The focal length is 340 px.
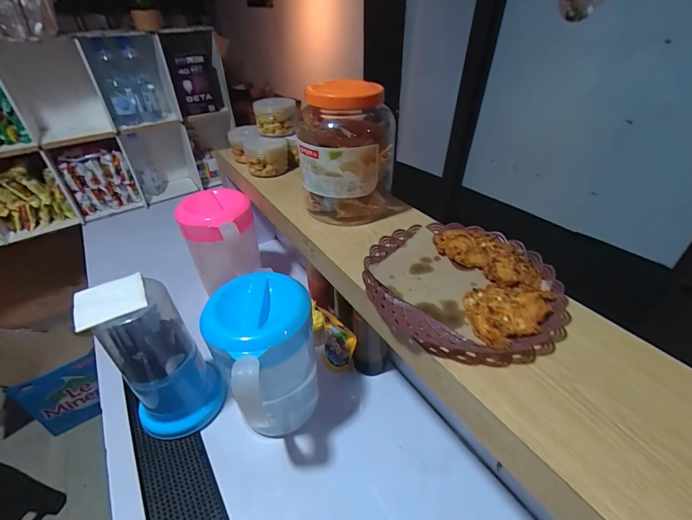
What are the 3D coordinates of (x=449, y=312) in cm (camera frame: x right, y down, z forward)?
(12.1, 6.2, 39.7)

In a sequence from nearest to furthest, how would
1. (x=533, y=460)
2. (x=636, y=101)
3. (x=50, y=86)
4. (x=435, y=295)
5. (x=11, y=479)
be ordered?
(x=533, y=460)
(x=435, y=295)
(x=50, y=86)
(x=11, y=479)
(x=636, y=101)

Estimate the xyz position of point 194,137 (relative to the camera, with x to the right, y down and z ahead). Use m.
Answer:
(-0.563, -0.456, 1.253)

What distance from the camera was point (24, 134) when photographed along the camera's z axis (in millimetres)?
944

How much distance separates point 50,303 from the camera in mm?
1350

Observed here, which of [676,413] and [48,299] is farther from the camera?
[48,299]

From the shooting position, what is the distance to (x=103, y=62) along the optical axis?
37.62 inches

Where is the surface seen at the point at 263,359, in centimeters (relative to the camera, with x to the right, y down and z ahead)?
(-10.7, 12.9, 43.5)

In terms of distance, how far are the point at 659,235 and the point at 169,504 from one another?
2.576 metres

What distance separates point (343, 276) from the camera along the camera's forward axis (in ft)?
1.553

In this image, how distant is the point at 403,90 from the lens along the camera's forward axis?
2.240 m

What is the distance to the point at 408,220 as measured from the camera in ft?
1.903

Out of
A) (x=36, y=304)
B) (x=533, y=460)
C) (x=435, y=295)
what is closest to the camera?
(x=533, y=460)

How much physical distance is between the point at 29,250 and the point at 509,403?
164.8 cm

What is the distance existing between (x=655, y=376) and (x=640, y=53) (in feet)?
5.707

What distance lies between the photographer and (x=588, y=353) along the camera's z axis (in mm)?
356

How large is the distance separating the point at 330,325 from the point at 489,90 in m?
1.706

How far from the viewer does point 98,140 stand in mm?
1063

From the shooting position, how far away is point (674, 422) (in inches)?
11.72

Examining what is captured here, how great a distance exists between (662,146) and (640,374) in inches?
75.30

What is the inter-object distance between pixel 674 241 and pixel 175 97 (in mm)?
2573

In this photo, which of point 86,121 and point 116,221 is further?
point 116,221

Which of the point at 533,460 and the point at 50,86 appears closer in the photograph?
the point at 533,460
